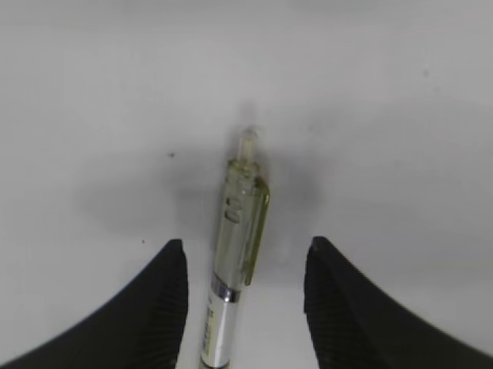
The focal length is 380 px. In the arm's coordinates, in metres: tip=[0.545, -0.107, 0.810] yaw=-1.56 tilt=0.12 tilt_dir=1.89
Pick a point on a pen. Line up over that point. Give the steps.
Pen: pixel (243, 208)
Going straight down, the gripper lands at: (246, 230)
Error right in the image ~ -0.001 m
Error up in the image ~ 0.009 m
Image right, in the arm's axes = (cos(yaw), sin(yaw)) = (cos(-1.56), sin(-1.56)) = (0.011, -1.000)
Image up, in the arm's axes = (-sin(yaw), cos(yaw)) = (1.000, 0.011)
Move = error right * image right + error up * image up = -0.001 * (0.011, -1.000) + 0.009 * (1.000, 0.011) = (0.009, 0.001) m
Target = tip + move = (0.545, -0.107) + (0.009, 0.001) = (0.554, -0.106) m
Distance to move = sqrt(0.009**2 + 0.001**2) = 0.009 m
Already lined up (within 0.02 m)? 0.009 < 0.02, so yes
